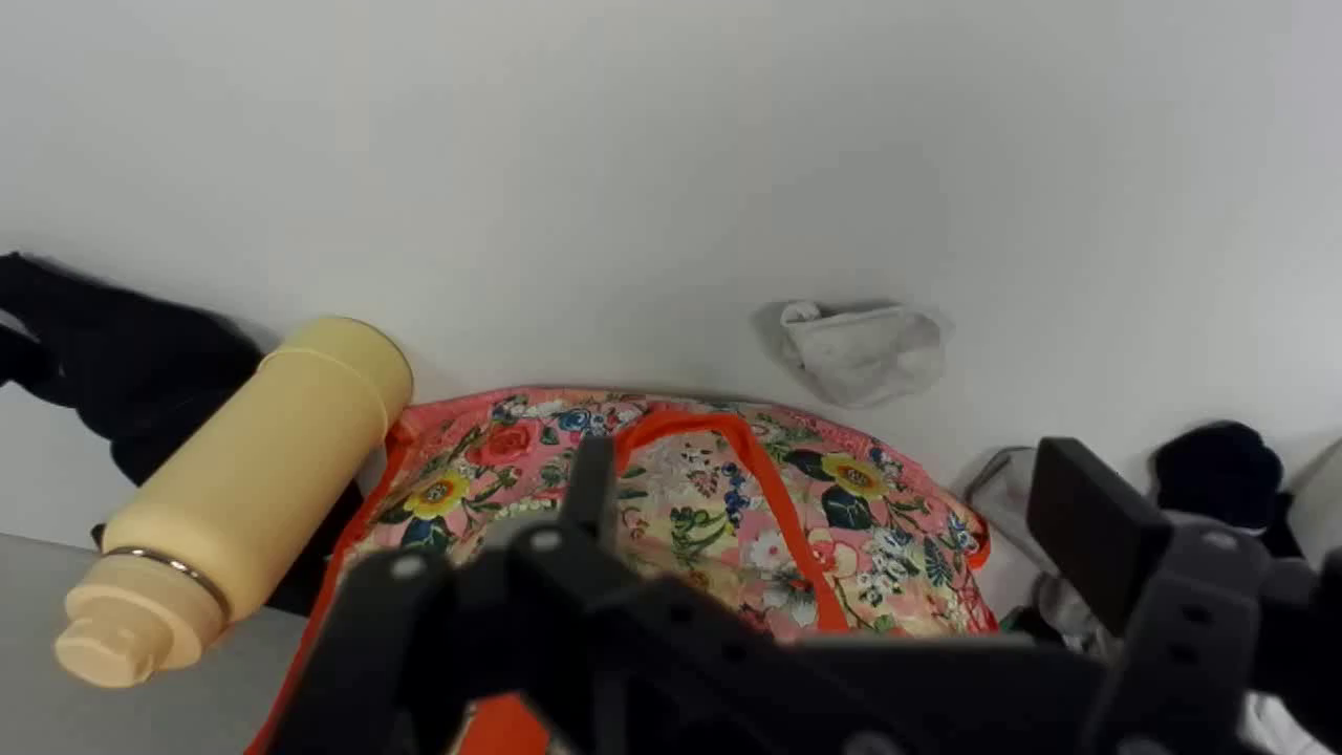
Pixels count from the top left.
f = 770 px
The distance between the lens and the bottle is 443 mm.
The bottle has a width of 90 mm.
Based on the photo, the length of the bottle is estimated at 261 mm.
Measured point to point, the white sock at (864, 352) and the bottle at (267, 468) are 358 mm apart.
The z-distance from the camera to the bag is 428 mm.
